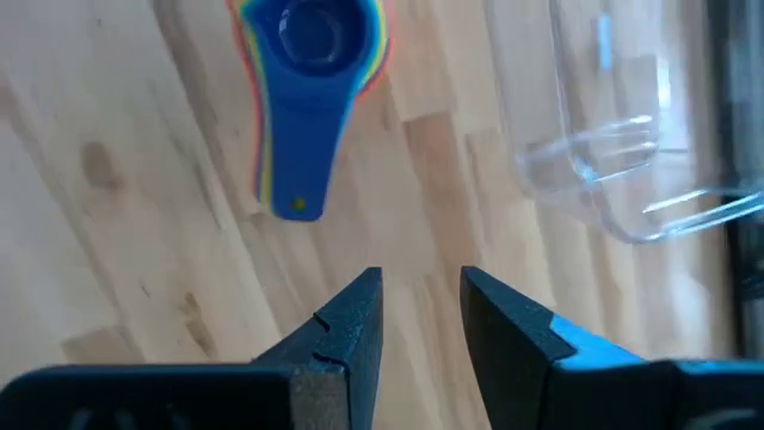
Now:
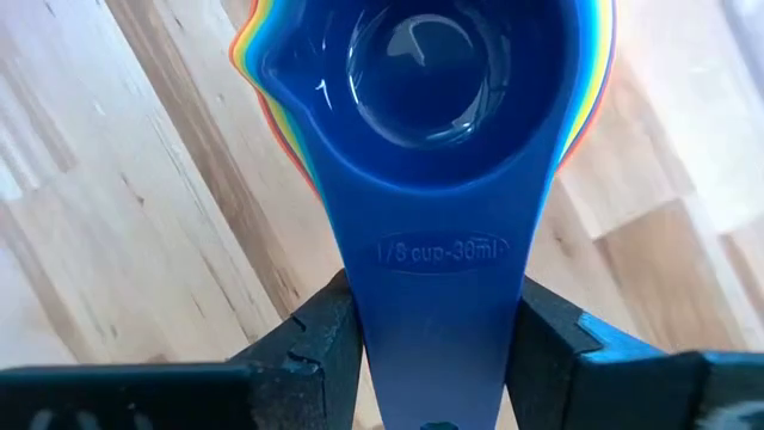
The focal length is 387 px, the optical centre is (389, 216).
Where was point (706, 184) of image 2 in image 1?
[463, 107]
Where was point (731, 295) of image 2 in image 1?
[463, 169]
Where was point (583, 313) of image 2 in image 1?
on the gripper
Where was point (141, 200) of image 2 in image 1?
[100, 21]
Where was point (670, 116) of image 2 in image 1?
[453, 65]
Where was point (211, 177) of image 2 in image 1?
[164, 21]
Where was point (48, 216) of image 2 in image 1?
out of view
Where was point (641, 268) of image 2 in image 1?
[424, 145]
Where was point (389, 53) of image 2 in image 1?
out of view
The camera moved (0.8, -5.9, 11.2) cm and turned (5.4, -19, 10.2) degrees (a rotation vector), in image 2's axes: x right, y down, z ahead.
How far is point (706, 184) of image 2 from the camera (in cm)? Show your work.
Match in image 1: (463, 107)
Lens distortion: small
Corrected for the turn = (463, 107) rotated by (-5.4, 19, -10.2) degrees = (586, 111)
Disparity in x = 586 − 706 = -120 px
Pixels from centre = 586 − 389 = 197 px
Depth = (focal length × move right − pixels from centre × move ahead) ÷ disparity = (387 × 0.8 − 197 × 11.2) ÷ (-120) = (309.6 − 2206.4) ÷ (-120) = -1896.8 ÷ (-120) = 15.8 cm
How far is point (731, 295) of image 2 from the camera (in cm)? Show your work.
Match in image 1: (463, 169)
Lens distortion: small
Corrected for the turn = (463, 169) rotated by (-5.4, 19, -10.2) degrees = (601, 176)
Disparity in x = 601 − 731 = -130 px
Pixels from centre = 601 − 389 = 212 px
Depth = (focal length × move right − pixels from centre × move ahead) ÷ disparity = (387 × 0.8 − 212 × 11.2) ÷ (-130) = (309.6 − 2374.4) ÷ (-130) = -2064.8 ÷ (-130) = 15.9 cm
